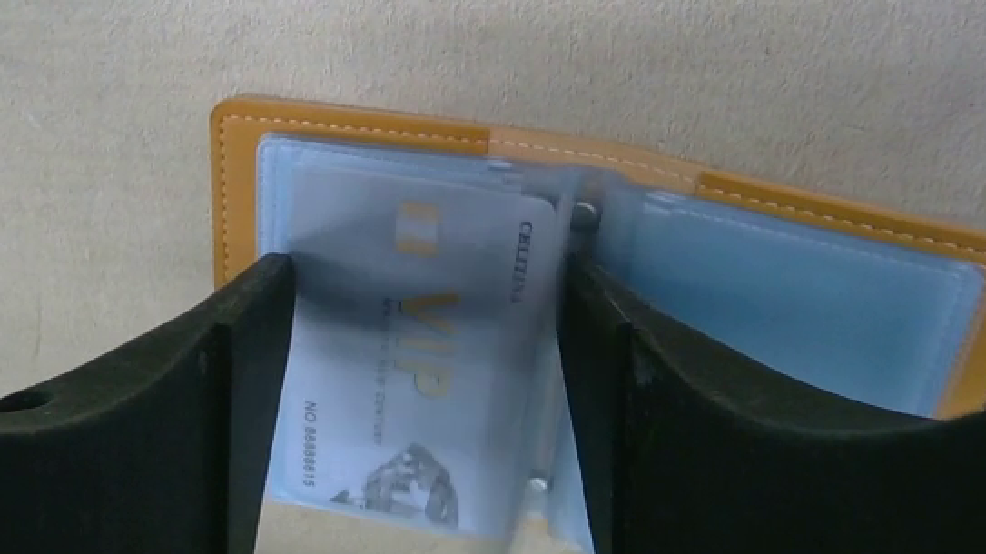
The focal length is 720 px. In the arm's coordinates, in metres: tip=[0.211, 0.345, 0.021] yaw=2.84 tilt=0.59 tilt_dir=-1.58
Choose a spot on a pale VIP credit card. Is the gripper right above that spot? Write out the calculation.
Pale VIP credit card: pixel (423, 277)
Where the gripper would land: (424, 270)
Gap right in the picture ≈ 0.000 m
Gap up in the picture ≈ -0.001 m
Picture right, in the arm's axes = (cos(yaw), sin(yaw)) = (cos(2.84), sin(2.84)) = (-0.955, 0.297)
Picture up, in the arm's axes = (-sin(yaw), cos(yaw)) = (-0.297, -0.955)
Move = gap right × picture right + gap up × picture up = 0.000 × (-0.955, 0.297) + (-0.001) × (-0.297, -0.955) = (0.000, 0.001) m
Target = tip + move = (0.211, 0.345) + (0.000, 0.001) = (0.211, 0.346) m
Length of the move = √(0.000² + 0.001²) = 0.001 m
Lined up (within 0.02 m)? 0.001 < 0.02, so yes
